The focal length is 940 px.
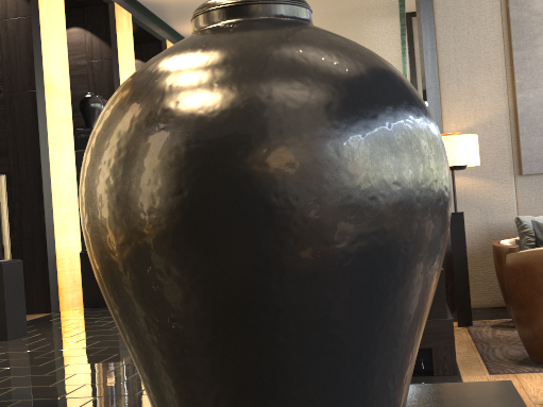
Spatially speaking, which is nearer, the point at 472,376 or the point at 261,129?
the point at 261,129

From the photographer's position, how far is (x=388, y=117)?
690mm

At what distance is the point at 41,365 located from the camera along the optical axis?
6.07 metres

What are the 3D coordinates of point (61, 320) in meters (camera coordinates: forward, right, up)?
(9.34, -2.10, -1.17)

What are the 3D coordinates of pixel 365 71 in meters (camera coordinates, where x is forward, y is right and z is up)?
(0.71, 0.07, 0.10)

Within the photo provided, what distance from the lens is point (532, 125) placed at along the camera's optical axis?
6798mm

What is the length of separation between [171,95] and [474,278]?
6.42 meters

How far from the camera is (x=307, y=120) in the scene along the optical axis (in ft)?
2.16

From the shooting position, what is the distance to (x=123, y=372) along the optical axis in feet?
18.0

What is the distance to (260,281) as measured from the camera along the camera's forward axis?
656 mm

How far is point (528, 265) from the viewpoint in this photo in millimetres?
4635

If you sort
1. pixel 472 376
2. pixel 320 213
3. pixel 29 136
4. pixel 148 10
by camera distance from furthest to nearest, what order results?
pixel 148 10, pixel 29 136, pixel 472 376, pixel 320 213

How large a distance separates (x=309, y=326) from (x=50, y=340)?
7.15m

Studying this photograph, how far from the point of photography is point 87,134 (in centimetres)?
1223

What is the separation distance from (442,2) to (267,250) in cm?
659

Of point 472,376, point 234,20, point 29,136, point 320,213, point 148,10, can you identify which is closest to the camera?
point 320,213

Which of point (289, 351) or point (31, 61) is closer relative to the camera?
point (289, 351)

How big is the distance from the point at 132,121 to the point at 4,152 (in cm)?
1028

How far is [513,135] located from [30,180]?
5763 mm

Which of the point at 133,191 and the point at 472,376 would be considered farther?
the point at 472,376

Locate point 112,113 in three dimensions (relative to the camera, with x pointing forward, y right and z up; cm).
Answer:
(73, -12, 7)

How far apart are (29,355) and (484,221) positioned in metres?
3.41

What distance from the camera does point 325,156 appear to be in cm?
66
